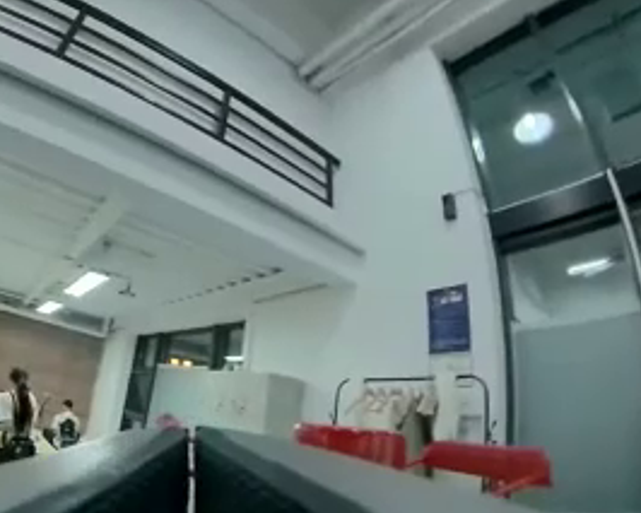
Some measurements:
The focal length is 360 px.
Checking pixel column 169, row 220 against pixel column 442, row 44, the one with less depth is pixel column 169, row 220.
The distance from the camera to pixel column 420, row 386 is 2.38 meters.
Of the two, pixel column 316, row 203 and pixel column 497, row 46, the one nearest the camera is pixel column 316, row 203.
Pixel column 439, row 362 is at a depth of 2.56 meters.
